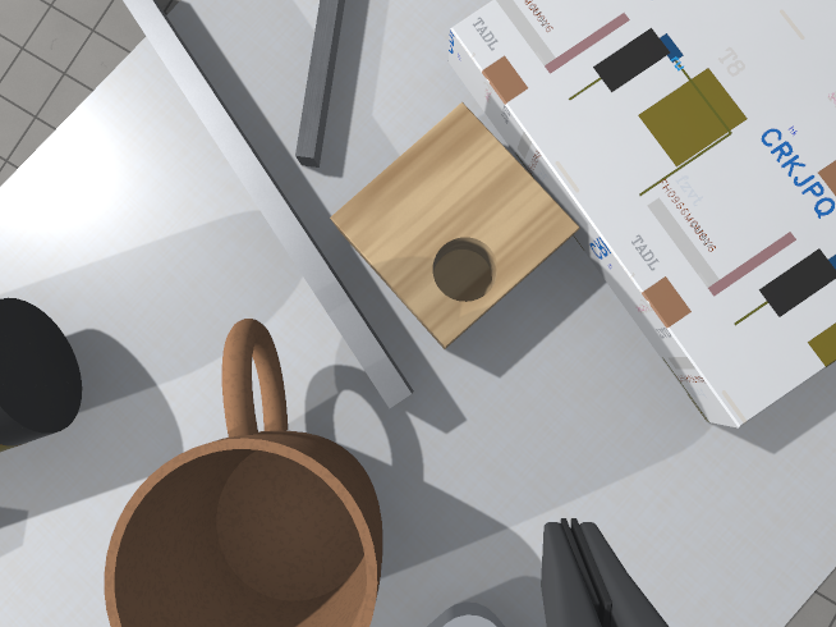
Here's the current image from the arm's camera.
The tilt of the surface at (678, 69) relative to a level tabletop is 0 degrees.
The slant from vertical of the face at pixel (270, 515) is 90 degrees.
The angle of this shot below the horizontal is 84 degrees.
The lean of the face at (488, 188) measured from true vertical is 90 degrees.
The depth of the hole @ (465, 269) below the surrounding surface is 0.024 m.
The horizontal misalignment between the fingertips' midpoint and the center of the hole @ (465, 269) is 0.068 m.
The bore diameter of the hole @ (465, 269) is 0.026 m.
